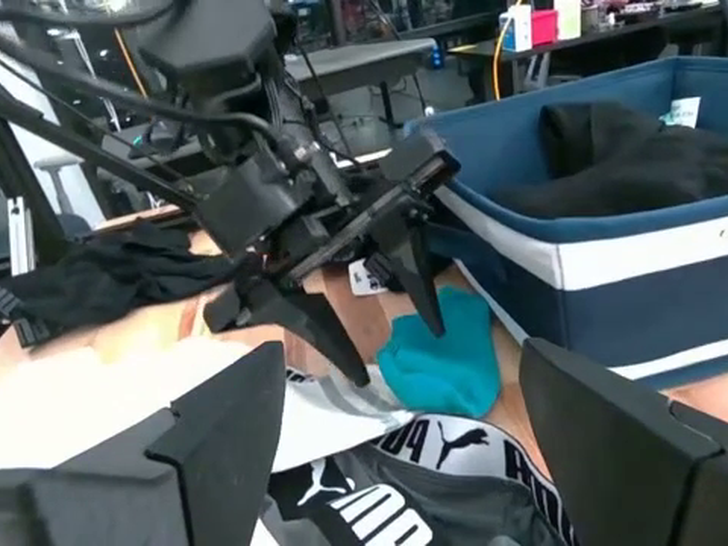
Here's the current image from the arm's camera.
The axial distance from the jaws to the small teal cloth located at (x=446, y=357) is 20 cm.
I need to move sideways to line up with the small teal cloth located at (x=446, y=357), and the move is 4 cm right.
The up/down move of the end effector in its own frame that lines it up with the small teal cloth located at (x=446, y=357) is 12 cm down.
